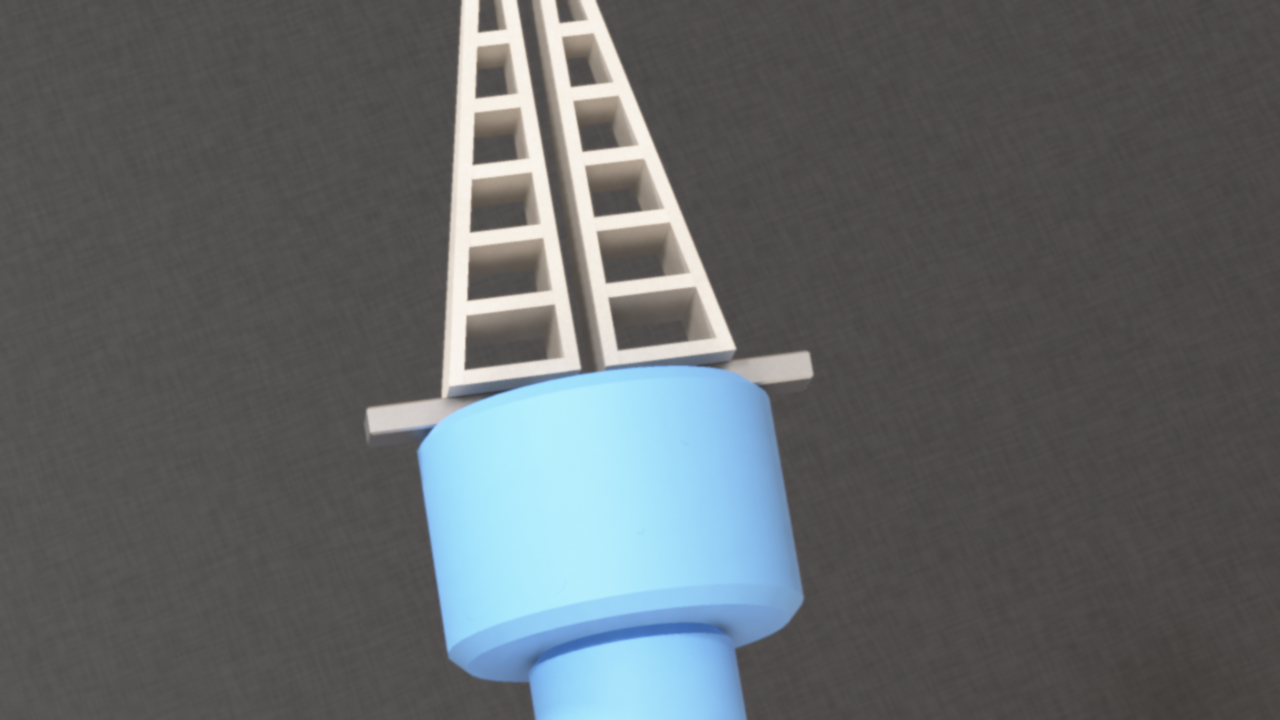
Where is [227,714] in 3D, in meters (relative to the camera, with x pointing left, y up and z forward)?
(0.174, -0.149, 1.747)

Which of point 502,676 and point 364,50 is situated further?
point 364,50

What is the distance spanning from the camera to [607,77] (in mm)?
896

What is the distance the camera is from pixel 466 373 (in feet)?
2.838

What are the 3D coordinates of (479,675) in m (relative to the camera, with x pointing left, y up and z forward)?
(0.034, -0.067, 0.876)

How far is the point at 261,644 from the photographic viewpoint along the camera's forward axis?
1.759 m

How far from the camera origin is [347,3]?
1884 millimetres

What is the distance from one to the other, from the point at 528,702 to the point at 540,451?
91.4cm

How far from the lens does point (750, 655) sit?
175.5cm

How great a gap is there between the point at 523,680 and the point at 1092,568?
905mm

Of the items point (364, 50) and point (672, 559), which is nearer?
point (672, 559)

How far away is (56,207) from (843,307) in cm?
35.2

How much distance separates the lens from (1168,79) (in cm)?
186.3

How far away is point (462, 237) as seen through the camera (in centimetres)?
87.5

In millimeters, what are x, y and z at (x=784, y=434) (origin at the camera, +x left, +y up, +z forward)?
(-63, -32, 1795)

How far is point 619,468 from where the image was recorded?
0.839m

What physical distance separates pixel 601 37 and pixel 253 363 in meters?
0.934

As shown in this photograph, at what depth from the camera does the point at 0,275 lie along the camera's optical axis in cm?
183.0

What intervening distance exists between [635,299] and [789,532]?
2.37 inches

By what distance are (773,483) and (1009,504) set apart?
929mm
